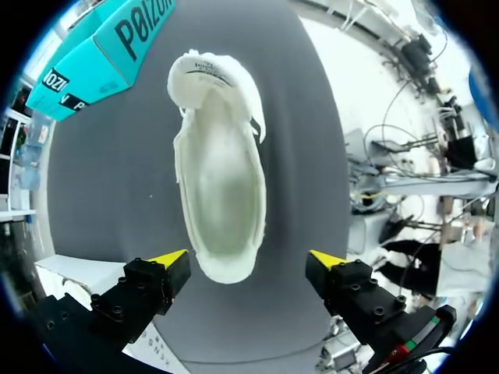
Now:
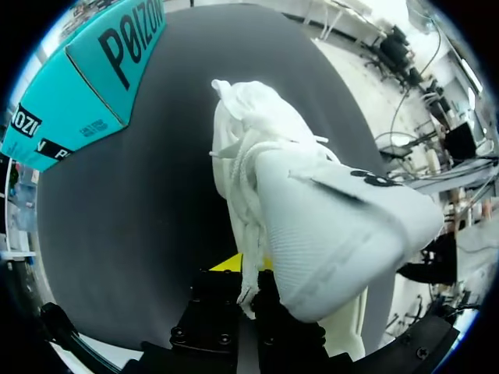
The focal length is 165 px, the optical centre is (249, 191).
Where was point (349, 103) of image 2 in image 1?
[318, 78]
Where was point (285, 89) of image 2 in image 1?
[256, 66]
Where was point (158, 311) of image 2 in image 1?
[125, 217]
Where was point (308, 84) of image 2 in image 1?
[278, 60]
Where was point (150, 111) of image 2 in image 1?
[150, 76]
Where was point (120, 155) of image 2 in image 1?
[124, 105]
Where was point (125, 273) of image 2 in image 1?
[110, 187]
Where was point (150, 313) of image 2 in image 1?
[119, 220]
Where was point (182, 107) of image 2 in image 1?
hidden
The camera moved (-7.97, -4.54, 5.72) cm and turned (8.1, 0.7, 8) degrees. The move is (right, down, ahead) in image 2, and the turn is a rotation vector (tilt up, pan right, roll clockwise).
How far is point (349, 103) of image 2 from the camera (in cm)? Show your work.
In image 1: (318, 78)
Lens distortion: too large to triangulate
Depth ≈ 23.5 cm
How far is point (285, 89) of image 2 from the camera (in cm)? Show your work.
In image 1: (256, 66)
Lens distortion: too large to triangulate
Depth ≈ 21.2 cm
